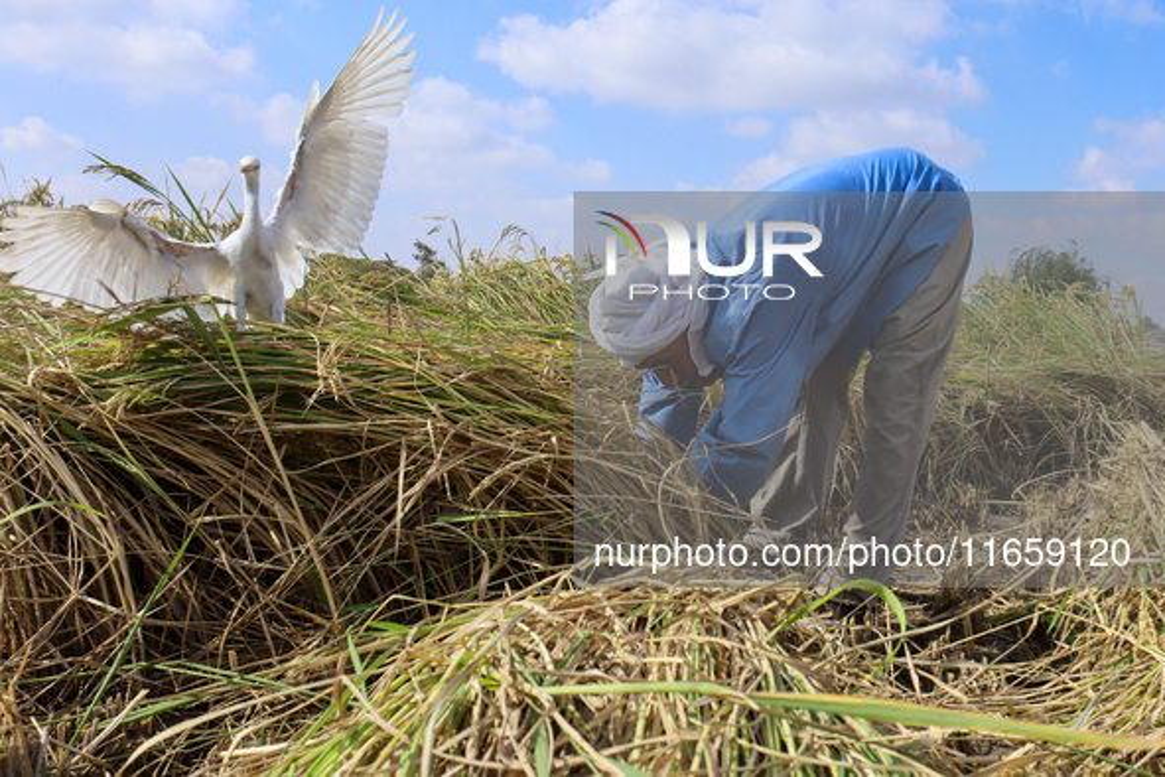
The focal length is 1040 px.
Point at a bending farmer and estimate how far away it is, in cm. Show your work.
Position in the image: (803, 338)
Endpoints: (720, 495), (905, 148)
Apparent size = √((905 - 720)² + (495 - 148)²) = 393 px
Physical size ≈ 84.8 cm
Distance from the camera = focal length · physical size / apparent size = 1040 · 84.8 / 393 = 224.4 cm
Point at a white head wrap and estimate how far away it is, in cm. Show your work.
Position in the image: (649, 308)
Endpoints: (592, 300), (706, 318)
Apparent size = √((706 - 592)² + (318 - 300)²) = 115 px
Physical size ≈ 23.9 cm
Distance from the camera = focal length · physical size / apparent size = 1040 · 23.9 / 115 = 216.1 cm
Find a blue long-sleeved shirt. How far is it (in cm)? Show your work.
Position in the image: (819, 314)
Endpoints: (692, 460), (917, 152)
Apparent size = √((917 - 692)² + (460 - 152)²) = 381 px
Physical size ≈ 81.0 cm
Distance from the camera = focal length · physical size / apparent size = 1040 · 81.0 / 381 = 221.1 cm
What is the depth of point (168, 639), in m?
1.84
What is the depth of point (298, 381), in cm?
199.6
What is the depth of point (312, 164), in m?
2.80
